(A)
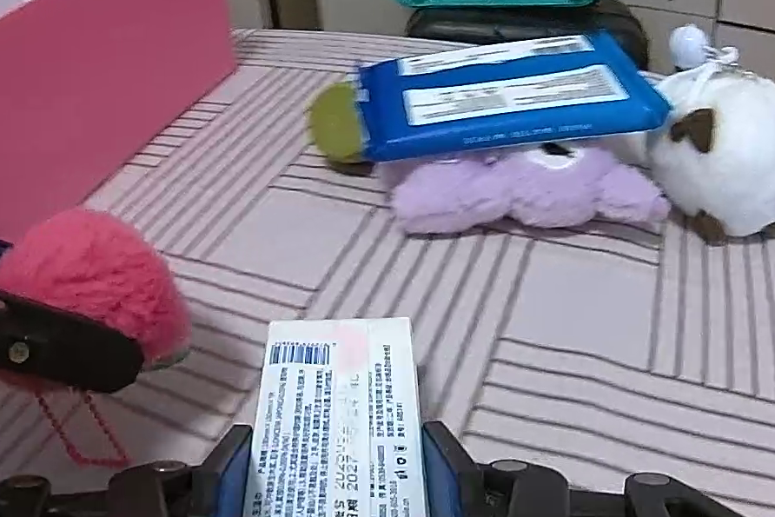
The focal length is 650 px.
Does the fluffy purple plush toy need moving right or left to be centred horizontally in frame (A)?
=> left
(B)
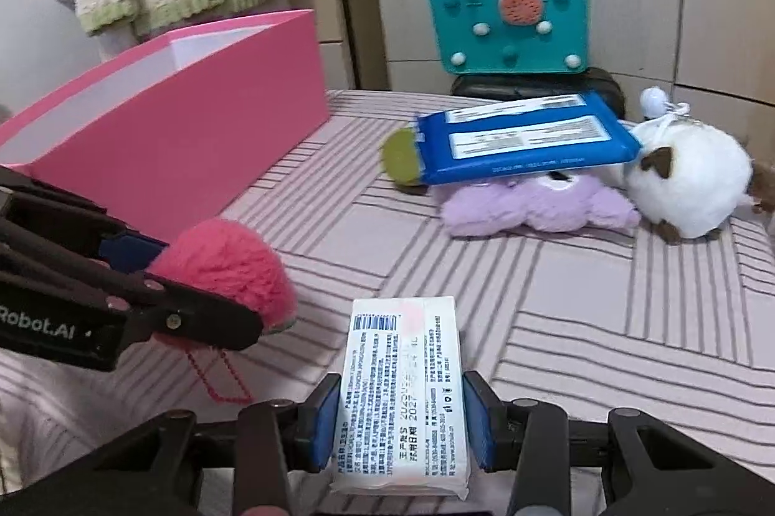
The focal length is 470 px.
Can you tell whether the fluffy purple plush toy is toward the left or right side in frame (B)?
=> right
